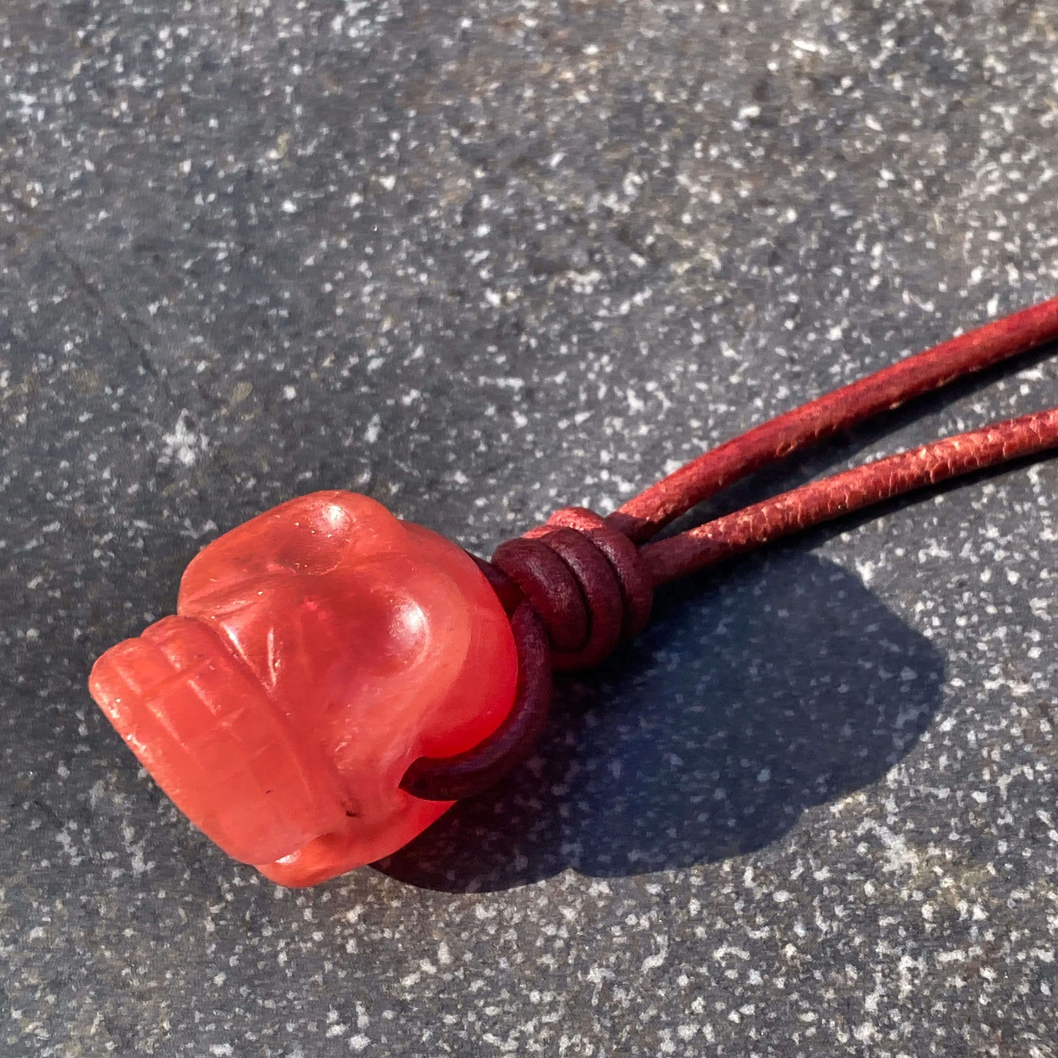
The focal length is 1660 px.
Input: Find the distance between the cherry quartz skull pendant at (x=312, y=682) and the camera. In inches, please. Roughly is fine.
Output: 3 inches
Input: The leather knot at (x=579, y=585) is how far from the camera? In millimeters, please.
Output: 95 millimeters
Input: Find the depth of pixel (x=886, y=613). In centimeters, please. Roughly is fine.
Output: 10 centimeters
